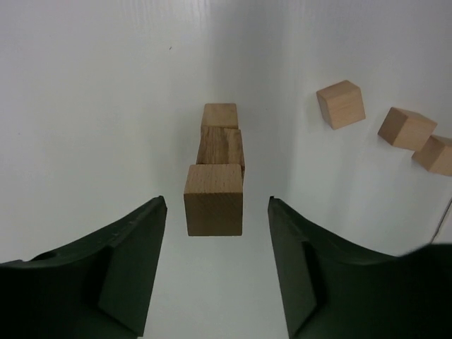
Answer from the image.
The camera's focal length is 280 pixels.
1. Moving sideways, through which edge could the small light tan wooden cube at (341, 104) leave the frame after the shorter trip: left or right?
right
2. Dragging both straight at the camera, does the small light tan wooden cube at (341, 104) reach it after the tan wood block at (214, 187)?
yes
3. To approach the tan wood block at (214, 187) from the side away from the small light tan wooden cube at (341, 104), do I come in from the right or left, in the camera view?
left
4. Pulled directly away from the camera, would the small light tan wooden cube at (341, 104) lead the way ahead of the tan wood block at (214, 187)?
yes
